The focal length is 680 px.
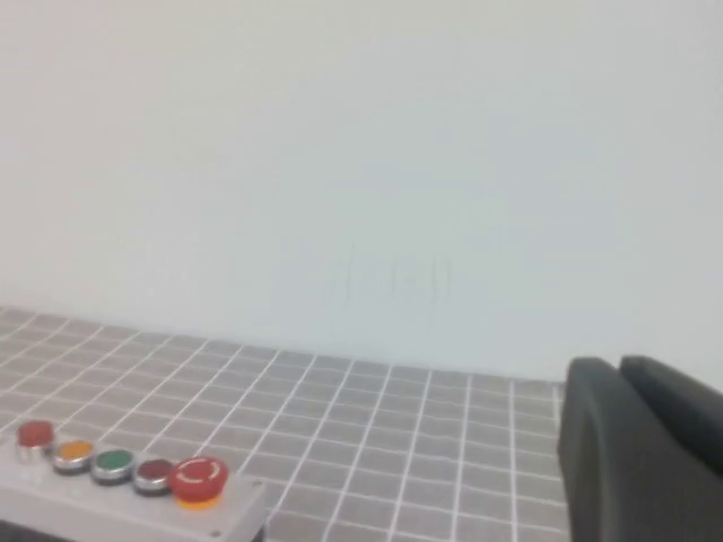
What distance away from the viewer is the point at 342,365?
0.818 m

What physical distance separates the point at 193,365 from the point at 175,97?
1.017 ft

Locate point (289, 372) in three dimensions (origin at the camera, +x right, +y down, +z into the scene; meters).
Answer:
(-0.073, 0.109, 0.795)

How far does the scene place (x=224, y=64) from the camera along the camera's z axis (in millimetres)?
758

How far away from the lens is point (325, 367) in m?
0.809

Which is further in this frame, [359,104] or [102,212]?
[102,212]

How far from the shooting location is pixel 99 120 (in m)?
0.821

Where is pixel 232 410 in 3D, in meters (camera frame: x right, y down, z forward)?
(-0.124, 0.136, 0.704)

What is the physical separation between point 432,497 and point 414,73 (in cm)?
41.7

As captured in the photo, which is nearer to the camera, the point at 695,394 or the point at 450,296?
the point at 695,394

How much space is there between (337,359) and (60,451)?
1.286 feet

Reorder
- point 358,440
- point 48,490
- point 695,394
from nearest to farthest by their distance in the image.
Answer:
point 695,394 < point 48,490 < point 358,440

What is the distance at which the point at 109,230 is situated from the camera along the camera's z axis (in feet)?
2.848

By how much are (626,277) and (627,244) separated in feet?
0.118

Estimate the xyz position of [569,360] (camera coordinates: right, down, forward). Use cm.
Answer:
(24.3, 9.2, 76.7)

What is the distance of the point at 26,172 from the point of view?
0.872 meters

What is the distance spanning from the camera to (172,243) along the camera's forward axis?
0.850 meters

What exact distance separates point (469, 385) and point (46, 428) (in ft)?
1.488

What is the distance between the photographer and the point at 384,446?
651 mm

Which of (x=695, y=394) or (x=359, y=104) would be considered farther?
(x=359, y=104)

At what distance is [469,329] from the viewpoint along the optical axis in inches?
30.98

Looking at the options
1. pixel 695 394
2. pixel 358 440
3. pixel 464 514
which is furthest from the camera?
pixel 358 440

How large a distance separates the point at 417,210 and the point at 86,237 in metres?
0.432
